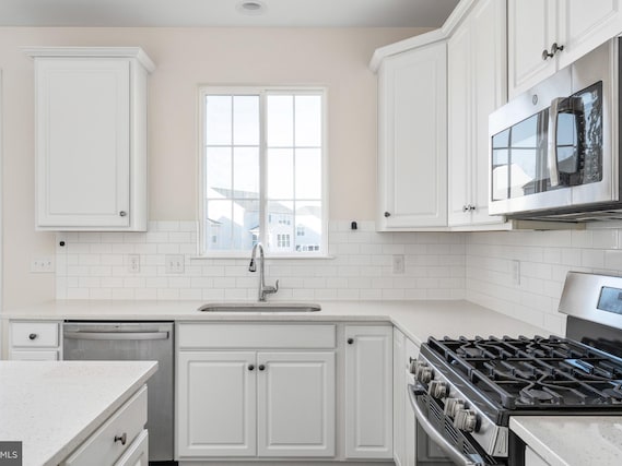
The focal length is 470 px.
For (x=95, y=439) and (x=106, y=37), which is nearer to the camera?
(x=95, y=439)

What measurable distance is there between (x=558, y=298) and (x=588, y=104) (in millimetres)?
1084

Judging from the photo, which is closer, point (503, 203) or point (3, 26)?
point (503, 203)

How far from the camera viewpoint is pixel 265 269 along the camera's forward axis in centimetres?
311

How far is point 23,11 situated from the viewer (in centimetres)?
286

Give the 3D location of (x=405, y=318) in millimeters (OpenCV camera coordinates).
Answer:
(489, 444, 2464)

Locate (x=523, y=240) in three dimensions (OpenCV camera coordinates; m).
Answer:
(1.05, 0.04, 2.36)

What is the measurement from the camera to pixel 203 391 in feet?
8.30

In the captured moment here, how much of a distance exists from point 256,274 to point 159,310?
71cm

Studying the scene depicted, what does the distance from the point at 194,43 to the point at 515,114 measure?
2291 millimetres

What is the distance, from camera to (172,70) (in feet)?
10.2

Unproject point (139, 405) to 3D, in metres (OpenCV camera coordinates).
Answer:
(-0.52, 0.52, 1.40)

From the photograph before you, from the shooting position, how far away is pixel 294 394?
2.56 meters

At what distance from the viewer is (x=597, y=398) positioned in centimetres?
116

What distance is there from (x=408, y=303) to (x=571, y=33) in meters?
1.85

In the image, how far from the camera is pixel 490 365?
1.44 m

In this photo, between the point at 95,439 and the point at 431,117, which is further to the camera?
the point at 431,117

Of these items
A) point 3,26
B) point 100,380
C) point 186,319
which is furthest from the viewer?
point 3,26

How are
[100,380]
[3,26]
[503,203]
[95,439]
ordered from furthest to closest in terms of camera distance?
[3,26] → [503,203] → [100,380] → [95,439]

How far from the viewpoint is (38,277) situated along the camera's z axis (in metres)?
3.09

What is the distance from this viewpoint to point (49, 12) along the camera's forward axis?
2.89 metres

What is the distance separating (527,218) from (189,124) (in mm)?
2223

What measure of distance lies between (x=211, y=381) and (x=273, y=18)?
2248 millimetres
